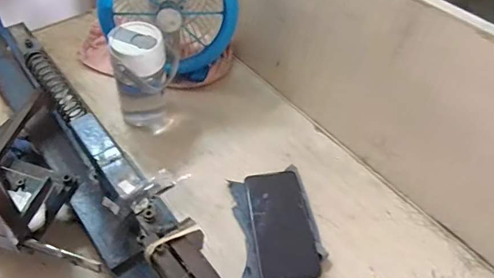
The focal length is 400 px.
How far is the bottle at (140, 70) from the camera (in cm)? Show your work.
Edges: (132, 21), (157, 133)
Actual size ≈ 18.2 cm
Size in pixels = √((157 - 132)² + (133 - 21)²) = 115 px
Depth = focal length × actual size / size in pixels = 400 × 18.2 / 115 = 63.3 cm
